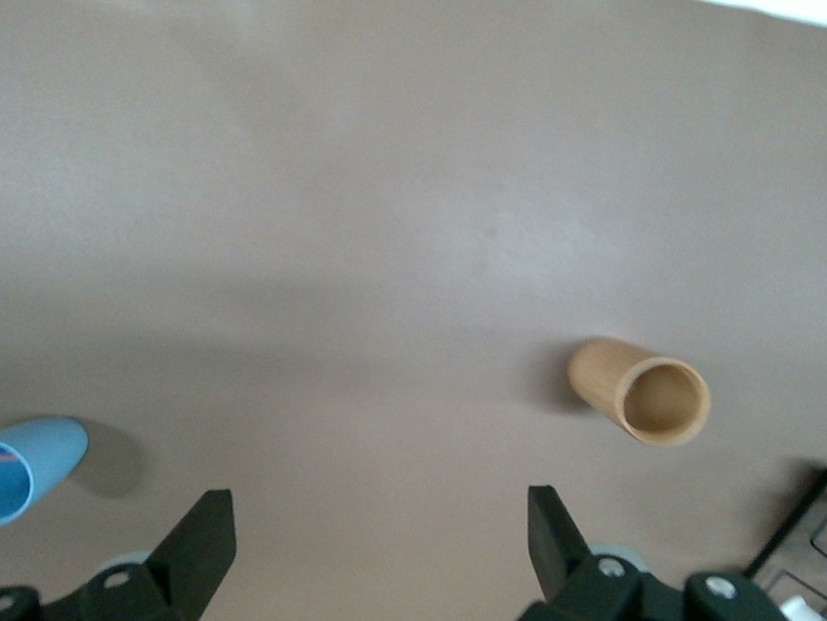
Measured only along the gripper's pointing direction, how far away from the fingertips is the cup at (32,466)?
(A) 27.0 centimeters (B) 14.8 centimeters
A

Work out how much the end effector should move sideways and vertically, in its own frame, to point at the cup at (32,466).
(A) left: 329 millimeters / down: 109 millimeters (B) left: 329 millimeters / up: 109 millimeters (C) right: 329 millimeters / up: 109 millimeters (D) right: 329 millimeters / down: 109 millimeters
A

